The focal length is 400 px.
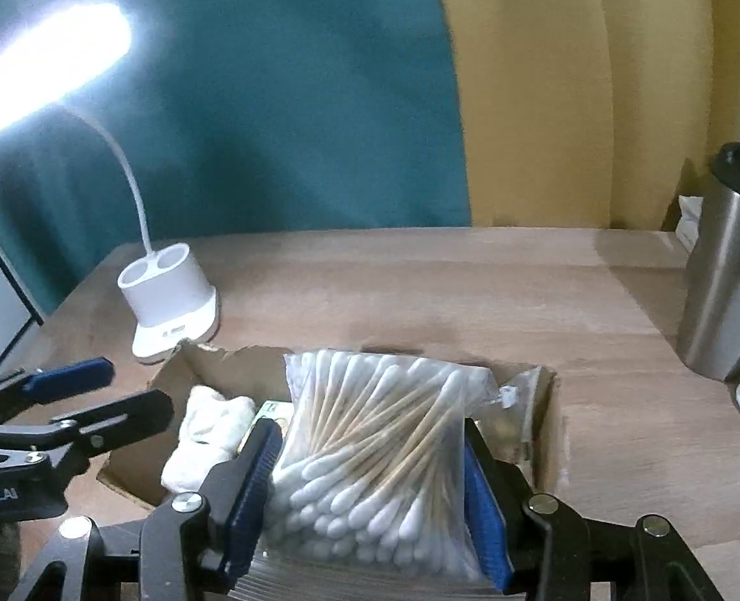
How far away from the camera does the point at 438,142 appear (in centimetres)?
38.1

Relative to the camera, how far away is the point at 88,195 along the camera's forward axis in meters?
0.531

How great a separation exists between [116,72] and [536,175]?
51.9 centimetres

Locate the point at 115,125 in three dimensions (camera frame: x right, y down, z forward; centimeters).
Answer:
(-35.0, -24.8, 43.2)

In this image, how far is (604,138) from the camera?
0.313 metres

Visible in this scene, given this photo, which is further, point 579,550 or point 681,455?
point 681,455

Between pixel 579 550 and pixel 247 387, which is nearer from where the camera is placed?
pixel 579 550

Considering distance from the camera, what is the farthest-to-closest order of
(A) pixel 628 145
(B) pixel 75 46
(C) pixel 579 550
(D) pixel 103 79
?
(D) pixel 103 79 → (A) pixel 628 145 → (B) pixel 75 46 → (C) pixel 579 550

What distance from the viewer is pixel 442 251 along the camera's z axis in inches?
16.32

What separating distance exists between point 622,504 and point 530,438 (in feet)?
0.292

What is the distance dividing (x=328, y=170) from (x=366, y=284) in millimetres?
144

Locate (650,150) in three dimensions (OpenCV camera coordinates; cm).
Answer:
(29.1, -16.1, 31.9)

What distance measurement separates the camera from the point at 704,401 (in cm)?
20.8

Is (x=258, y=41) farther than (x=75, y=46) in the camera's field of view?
Yes

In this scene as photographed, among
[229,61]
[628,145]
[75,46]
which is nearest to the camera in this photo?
[75,46]

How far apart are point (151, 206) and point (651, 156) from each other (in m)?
0.661

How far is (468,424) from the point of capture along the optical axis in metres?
0.108

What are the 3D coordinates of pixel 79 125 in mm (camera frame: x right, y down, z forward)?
(-427, -267, 434)

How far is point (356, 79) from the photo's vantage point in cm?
34.7

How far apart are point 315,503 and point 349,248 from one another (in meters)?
0.379

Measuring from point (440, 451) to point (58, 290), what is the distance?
2.262ft

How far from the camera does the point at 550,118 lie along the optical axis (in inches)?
12.56

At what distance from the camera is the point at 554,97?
30.1 cm
